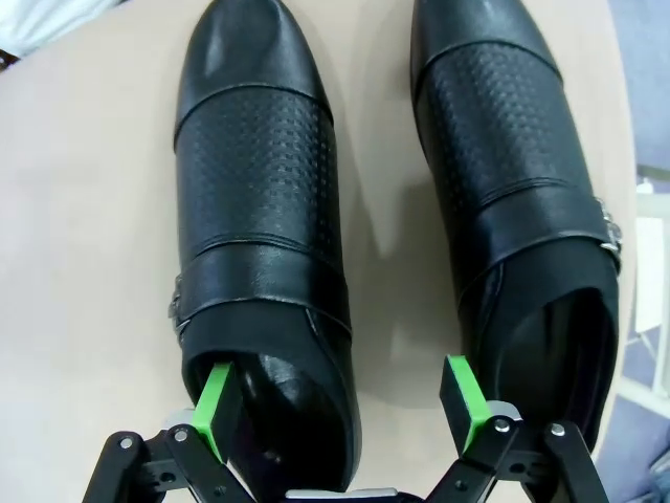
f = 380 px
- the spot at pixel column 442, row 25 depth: 150 millimeters
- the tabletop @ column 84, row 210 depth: 218 millimeters
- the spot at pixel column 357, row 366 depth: 229 millimeters
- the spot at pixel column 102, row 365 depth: 247 millimeters
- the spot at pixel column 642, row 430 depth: 1169 millimeters
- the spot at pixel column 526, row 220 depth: 123 millimeters
